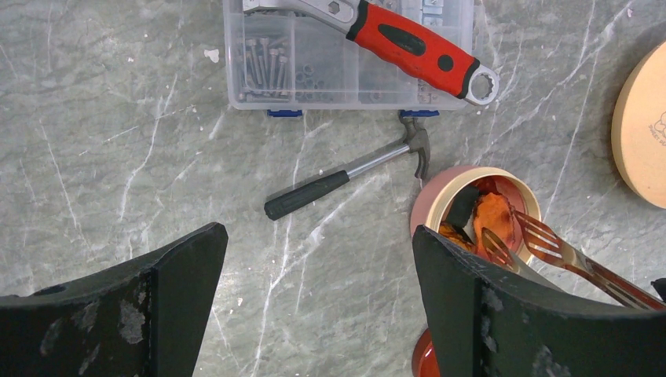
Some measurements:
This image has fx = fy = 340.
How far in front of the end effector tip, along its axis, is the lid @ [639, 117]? 0.229 metres.
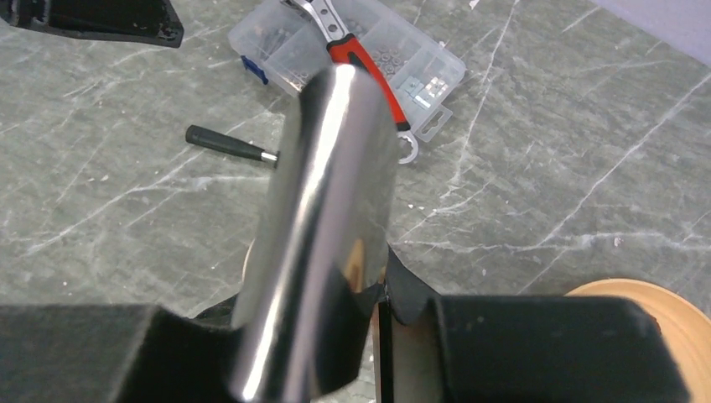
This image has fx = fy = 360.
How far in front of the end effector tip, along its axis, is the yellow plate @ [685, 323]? 0.043 metres.
